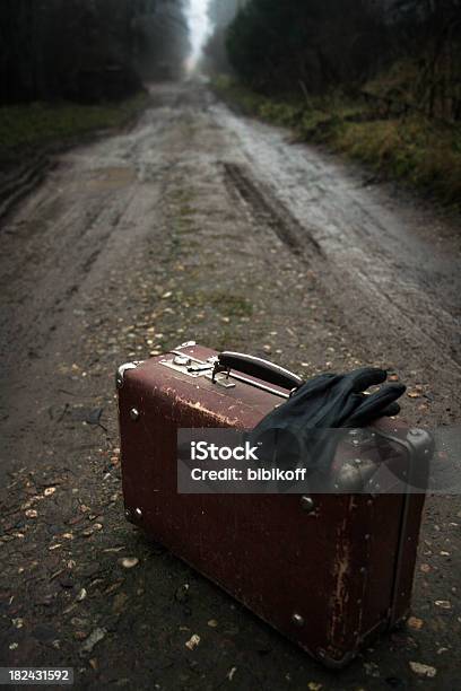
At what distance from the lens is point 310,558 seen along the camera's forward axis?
6.31 feet

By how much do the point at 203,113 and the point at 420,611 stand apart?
23737 millimetres

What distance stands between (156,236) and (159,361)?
499cm

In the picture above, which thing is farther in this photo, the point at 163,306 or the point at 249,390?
the point at 163,306

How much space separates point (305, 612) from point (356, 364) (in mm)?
2488

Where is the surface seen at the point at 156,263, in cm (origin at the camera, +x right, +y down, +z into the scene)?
(-75, -84, 640)

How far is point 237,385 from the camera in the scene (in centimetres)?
233

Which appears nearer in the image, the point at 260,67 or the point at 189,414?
the point at 189,414

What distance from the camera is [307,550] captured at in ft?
6.31

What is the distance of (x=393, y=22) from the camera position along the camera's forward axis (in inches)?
694

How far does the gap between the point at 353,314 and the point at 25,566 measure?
3.36 meters

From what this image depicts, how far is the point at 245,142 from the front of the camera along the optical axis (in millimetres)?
14961

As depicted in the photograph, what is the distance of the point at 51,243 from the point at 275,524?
5.93 m

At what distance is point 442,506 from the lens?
114 inches

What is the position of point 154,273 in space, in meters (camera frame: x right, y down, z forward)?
(-0.74, -0.70, 6.13)

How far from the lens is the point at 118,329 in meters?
4.95

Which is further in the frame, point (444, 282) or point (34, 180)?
point (34, 180)

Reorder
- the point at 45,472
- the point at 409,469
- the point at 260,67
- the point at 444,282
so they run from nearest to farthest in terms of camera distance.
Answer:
the point at 409,469, the point at 45,472, the point at 444,282, the point at 260,67

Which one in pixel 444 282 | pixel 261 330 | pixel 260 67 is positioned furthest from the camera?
pixel 260 67

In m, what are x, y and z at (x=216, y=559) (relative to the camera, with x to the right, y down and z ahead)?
(-0.05, 0.77, 2.27)

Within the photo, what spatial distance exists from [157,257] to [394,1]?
1455 centimetres

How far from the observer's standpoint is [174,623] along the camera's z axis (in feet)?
7.34

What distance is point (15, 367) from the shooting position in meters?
4.42
